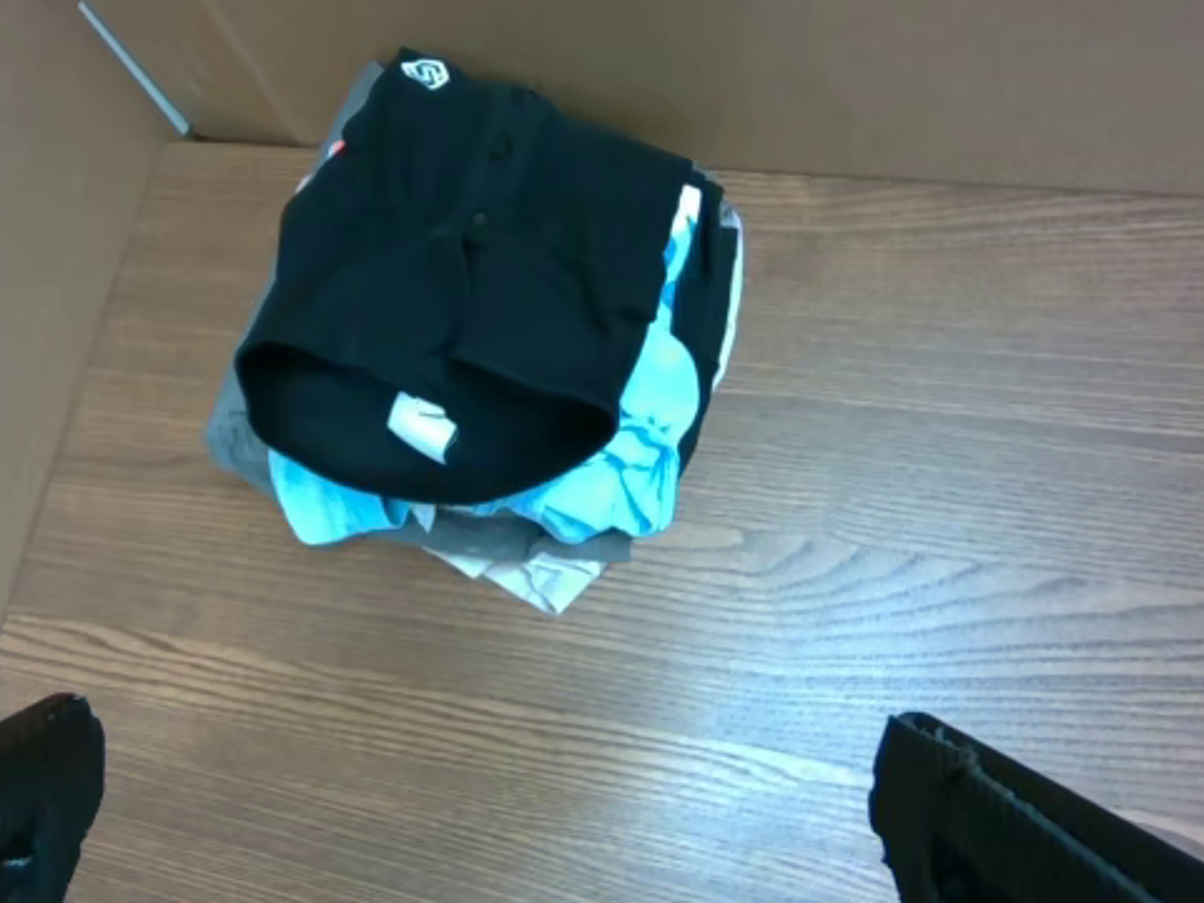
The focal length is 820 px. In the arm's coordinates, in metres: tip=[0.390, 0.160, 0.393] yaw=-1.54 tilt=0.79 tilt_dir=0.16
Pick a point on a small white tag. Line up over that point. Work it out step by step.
Small white tag: at (420, 422)
Spot straight below the gripper: (577, 734)
Offset right in the image ≈ -0.060 m
Offset up in the image ≈ 0.129 m
Image right, in the arm's axes = (cos(yaw), sin(yaw)) = (cos(-1.54), sin(-1.54)) = (0.031, -1.000)
Image up, in the arm's axes = (-sin(yaw), cos(yaw)) = (1.000, 0.031)
Move = offset right · image right + offset up · image up = -0.060 · (0.031, -1.000) + 0.129 · (1.000, 0.031) = (0.127, 0.064) m
Goal = tip + move = (0.390, 0.160) + (0.127, 0.064) = (0.517, 0.224) m
Length of the move = √(0.127² + 0.064²) = 0.142 m
Already lined up (within 0.02 m)? 0.142 ≥ 0.02, so no
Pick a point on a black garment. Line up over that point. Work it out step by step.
Black garment: at (470, 287)
Spot straight below the gripper: (577, 734)
Offset right in the image ≈ -0.036 m
Offset up in the image ≈ 0.185 m
Image right, in the arm's axes = (cos(yaw), sin(yaw)) = (cos(-1.54), sin(-1.54)) = (0.031, -1.000)
Image up, in the arm's axes = (-sin(yaw), cos(yaw)) = (1.000, 0.031)
Move = offset right · image right + offset up · image up = -0.036 · (0.031, -1.000) + 0.185 · (1.000, 0.031) = (0.184, 0.042) m
Goal = tip + move = (0.390, 0.160) + (0.184, 0.042) = (0.574, 0.202) m
Length of the move = √(0.184² + 0.042²) = 0.189 m
Already lined up (within 0.02 m)? 0.189 ≥ 0.02, so no
